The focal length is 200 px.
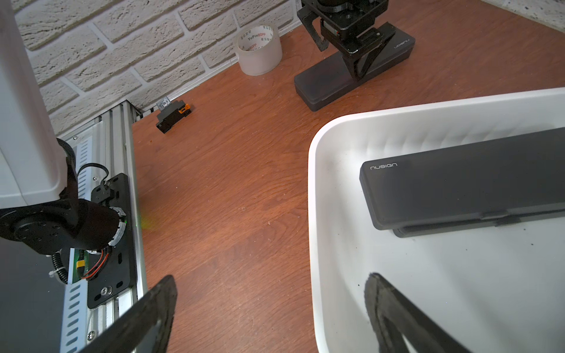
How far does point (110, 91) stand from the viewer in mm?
463

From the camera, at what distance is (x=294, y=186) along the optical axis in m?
0.293

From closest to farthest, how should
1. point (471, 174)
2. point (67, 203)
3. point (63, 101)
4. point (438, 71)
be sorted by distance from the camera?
point (471, 174)
point (67, 203)
point (438, 71)
point (63, 101)

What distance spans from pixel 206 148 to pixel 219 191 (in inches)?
3.58

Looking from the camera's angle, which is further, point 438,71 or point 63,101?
point 63,101

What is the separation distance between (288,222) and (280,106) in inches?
7.95

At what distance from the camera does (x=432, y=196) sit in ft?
0.642

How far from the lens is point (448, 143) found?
24.3cm

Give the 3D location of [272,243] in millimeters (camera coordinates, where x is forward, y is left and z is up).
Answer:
(266, 1, -87)

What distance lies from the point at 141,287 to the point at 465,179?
16.20 inches

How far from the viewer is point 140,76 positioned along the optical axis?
46.8 cm

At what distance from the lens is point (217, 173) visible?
0.336 metres

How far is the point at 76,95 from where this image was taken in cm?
43.9

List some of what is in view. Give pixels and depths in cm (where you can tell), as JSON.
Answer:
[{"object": "white storage box", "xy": [312, 171], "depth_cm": 21.6}, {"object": "clear tape roll", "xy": [259, 50]}]

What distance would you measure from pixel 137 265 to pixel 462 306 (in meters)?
0.399

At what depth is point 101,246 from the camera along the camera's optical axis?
0.966 feet

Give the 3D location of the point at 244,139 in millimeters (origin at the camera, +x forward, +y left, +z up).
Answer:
(354, 51, 57)

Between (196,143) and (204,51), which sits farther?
(204,51)
